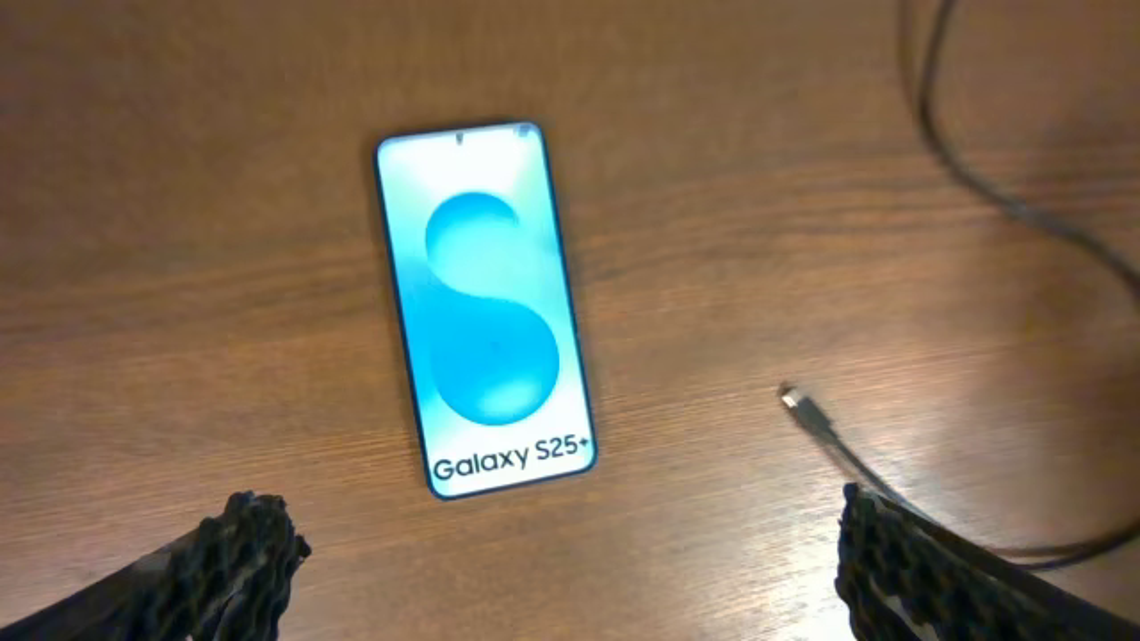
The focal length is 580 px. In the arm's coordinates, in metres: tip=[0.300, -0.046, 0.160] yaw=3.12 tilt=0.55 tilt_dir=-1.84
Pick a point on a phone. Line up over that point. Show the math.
Phone: pixel (496, 373)
Going straight down, the gripper lands at: (513, 425)
Gap right in the picture ≈ -0.008 m
Gap up in the picture ≈ 0.023 m
Picture right, in the arm's axes = (cos(yaw), sin(yaw)) = (cos(3.12), sin(3.12)) = (-1.000, 0.022)
Picture up, in the arm's axes = (-sin(yaw), cos(yaw)) = (-0.022, -1.000)
Move = gap right × picture right + gap up × picture up = -0.008 × (-1.000, 0.022) + 0.023 × (-0.022, -1.000) = (0.007, -0.023) m
New position = tip + move = (0.300, -0.046) + (0.007, -0.023) = (0.307, -0.069) m
Length of the move = √(0.007² + (-0.023)²) = 0.024 m
Already lined up (within 0.02 m)? 0.024 ≥ 0.02, so no
